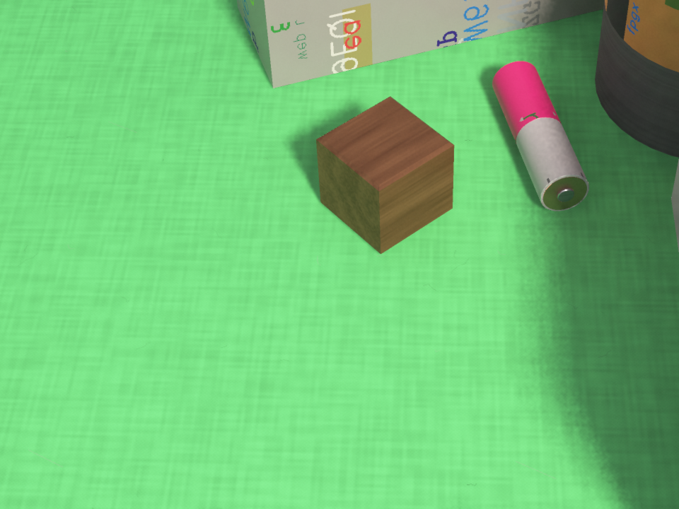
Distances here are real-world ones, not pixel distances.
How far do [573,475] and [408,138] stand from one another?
5.19 inches

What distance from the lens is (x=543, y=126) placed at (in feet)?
1.691

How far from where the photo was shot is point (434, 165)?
48.9 cm

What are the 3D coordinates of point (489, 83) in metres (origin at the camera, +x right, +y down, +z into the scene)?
(0.060, -0.069, 0.561)

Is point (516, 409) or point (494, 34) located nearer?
point (516, 409)

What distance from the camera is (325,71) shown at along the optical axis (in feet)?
1.853

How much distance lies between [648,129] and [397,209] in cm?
10.8

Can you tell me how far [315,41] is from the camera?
0.552 meters

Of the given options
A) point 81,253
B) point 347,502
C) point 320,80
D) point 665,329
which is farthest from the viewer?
point 320,80

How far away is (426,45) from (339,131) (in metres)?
0.095

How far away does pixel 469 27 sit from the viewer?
57.2cm

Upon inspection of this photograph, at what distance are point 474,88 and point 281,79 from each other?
0.077 m

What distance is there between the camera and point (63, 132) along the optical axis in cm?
55.1

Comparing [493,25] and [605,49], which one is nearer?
[605,49]

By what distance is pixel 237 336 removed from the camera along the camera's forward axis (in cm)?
47.8

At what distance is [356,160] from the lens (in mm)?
484

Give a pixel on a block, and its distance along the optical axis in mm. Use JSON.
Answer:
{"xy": [385, 174], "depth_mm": 479}

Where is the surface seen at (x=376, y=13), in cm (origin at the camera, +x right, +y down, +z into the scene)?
(1.5, -9.5, 55.2)
